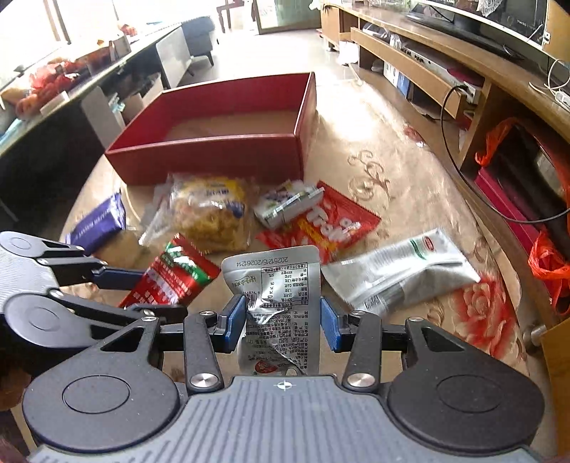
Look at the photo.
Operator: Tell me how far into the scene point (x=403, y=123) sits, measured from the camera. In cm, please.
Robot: Roughly 35 cm.
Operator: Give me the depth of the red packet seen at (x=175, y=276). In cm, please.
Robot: It's about 19 cm away.
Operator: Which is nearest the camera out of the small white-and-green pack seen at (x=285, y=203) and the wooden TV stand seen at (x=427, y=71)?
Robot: Going with the small white-and-green pack.
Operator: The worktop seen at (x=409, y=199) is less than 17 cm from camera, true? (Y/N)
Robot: N
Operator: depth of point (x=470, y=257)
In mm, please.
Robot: Roughly 224 mm.
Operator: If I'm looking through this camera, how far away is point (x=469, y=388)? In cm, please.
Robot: I'd estimate 4 cm.
